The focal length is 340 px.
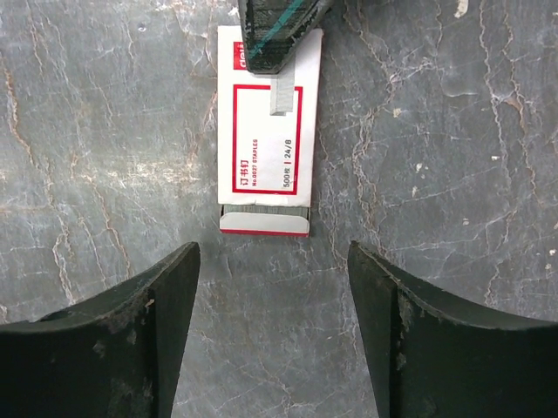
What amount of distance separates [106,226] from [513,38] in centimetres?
19.1

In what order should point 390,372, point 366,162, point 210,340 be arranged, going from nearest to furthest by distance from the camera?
point 390,372, point 366,162, point 210,340

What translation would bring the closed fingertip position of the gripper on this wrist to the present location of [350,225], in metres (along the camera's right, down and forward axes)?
(0.036, -0.011, 0.006)

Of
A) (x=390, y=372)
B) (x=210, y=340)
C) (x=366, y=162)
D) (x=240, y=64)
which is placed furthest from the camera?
(x=210, y=340)

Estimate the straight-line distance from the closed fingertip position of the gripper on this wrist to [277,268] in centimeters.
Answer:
1.6

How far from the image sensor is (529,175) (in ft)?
0.488

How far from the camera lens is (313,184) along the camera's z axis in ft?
0.496

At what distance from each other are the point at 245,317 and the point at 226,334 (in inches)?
0.56

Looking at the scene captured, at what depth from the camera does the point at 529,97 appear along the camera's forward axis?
0.461 ft

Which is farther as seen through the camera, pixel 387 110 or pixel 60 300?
pixel 60 300

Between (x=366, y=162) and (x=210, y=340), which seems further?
(x=210, y=340)

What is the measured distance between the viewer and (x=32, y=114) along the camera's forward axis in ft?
0.475

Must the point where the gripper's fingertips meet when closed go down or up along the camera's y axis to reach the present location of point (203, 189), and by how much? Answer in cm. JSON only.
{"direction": "up", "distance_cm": 2.7}

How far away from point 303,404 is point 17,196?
0.575 feet

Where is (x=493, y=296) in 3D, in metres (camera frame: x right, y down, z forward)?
(0.105, 0.042, 0.164)

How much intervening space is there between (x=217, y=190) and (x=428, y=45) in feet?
0.348

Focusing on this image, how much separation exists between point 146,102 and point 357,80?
3.49 inches

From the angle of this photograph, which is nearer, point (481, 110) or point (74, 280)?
point (481, 110)

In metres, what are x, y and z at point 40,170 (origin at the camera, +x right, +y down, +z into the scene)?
(-0.106, -0.018, 0.151)

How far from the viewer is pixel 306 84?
0.128 m

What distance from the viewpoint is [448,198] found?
0.499 feet

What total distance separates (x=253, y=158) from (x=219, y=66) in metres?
0.037

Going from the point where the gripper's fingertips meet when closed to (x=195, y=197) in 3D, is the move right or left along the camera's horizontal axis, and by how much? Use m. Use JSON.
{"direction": "left", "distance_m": 0.034}

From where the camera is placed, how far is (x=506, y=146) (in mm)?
146

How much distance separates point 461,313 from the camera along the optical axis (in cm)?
7.4

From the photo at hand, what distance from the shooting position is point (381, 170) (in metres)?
0.149

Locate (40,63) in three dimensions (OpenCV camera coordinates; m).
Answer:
(-0.098, -0.061, 0.140)
